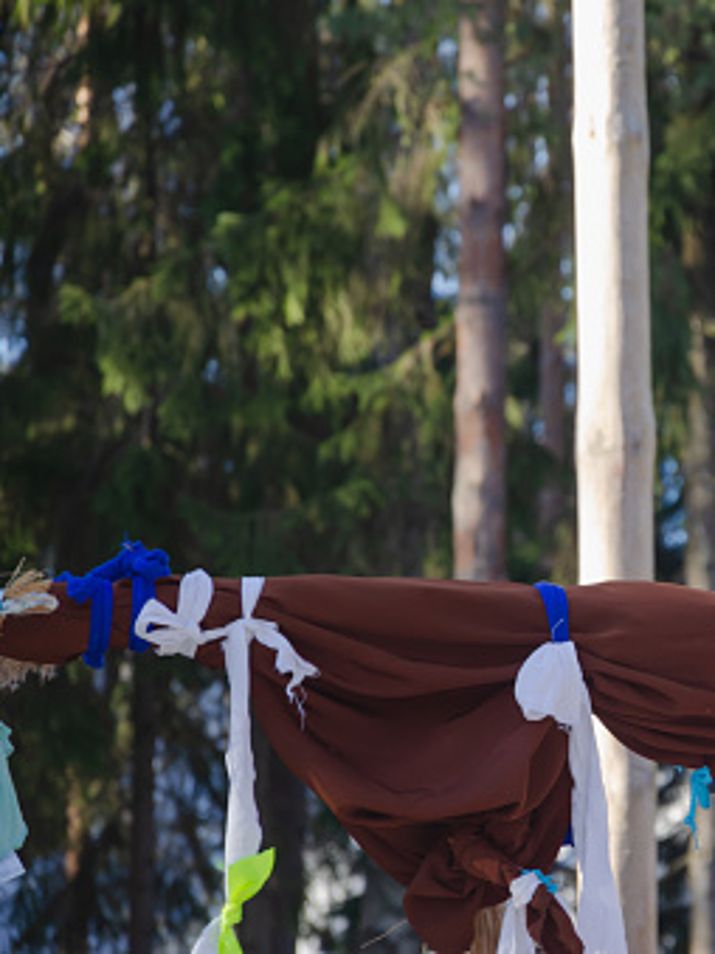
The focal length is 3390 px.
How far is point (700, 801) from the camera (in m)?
6.658
